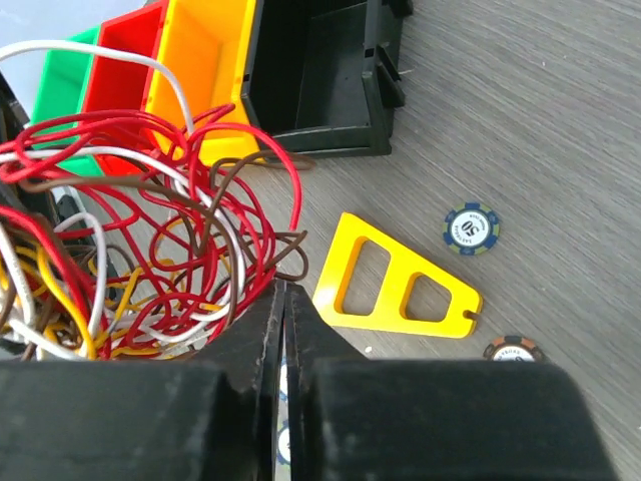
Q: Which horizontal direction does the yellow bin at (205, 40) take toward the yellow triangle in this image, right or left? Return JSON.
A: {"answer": "right"}
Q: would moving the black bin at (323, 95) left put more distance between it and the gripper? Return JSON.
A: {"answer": false}
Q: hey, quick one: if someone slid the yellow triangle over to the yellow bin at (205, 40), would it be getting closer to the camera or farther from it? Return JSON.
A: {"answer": "farther"}
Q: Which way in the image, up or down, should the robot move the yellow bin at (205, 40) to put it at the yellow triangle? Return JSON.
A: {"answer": "down"}
